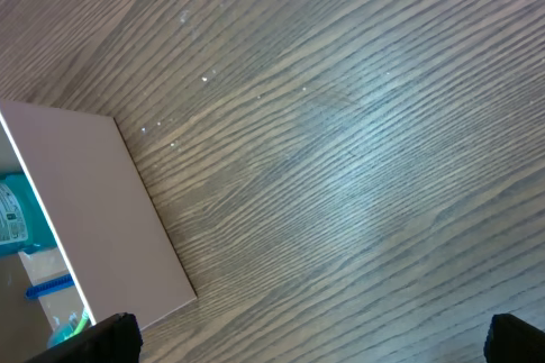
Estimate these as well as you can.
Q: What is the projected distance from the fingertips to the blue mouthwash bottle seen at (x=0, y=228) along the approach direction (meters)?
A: 0.193
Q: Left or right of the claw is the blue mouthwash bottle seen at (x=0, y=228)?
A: left
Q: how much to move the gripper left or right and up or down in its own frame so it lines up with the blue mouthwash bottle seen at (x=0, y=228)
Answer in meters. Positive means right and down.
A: -0.260, 0.076
